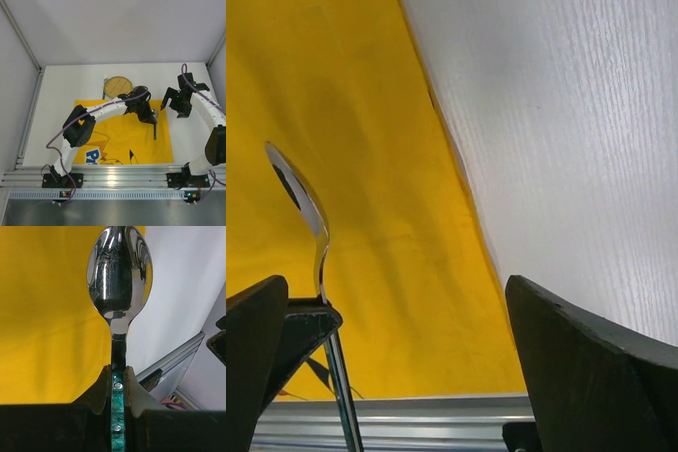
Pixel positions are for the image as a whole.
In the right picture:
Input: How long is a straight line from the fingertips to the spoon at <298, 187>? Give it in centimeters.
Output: 7.6 cm.
